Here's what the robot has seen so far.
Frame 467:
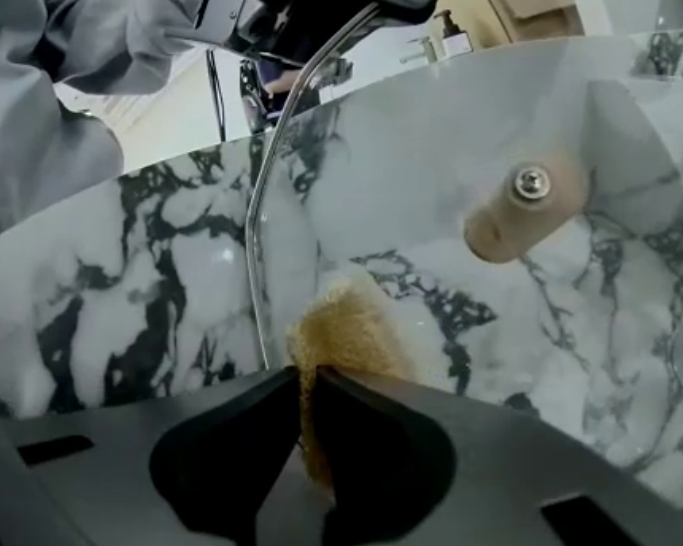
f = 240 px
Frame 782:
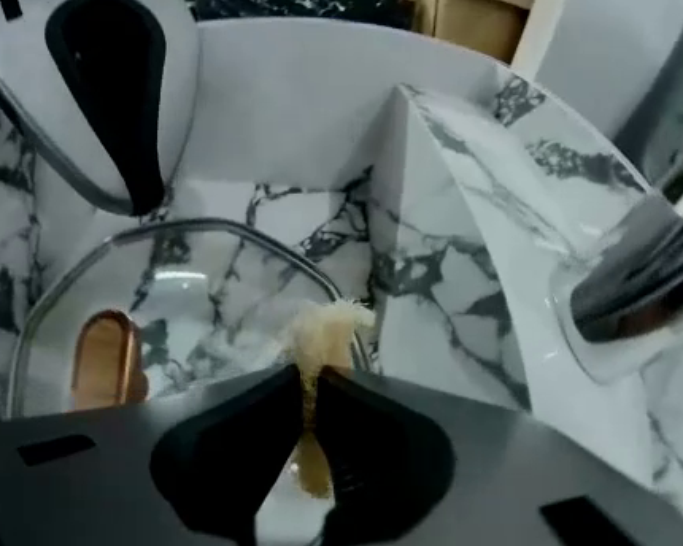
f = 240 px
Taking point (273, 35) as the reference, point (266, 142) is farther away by 3.5 in.
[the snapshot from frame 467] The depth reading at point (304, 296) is 8.7 in.
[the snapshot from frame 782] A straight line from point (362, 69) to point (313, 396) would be 9.1 in long.
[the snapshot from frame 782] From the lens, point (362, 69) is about 6.2 in away.
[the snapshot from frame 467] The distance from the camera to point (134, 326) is 2.9 in.
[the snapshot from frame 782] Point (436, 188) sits 4.6 in from the camera.
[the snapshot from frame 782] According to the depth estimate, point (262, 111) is 7.3 in from the camera.
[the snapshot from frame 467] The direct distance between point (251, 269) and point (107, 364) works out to 4.0 in.
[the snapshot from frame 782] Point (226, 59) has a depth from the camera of 5.4 in.
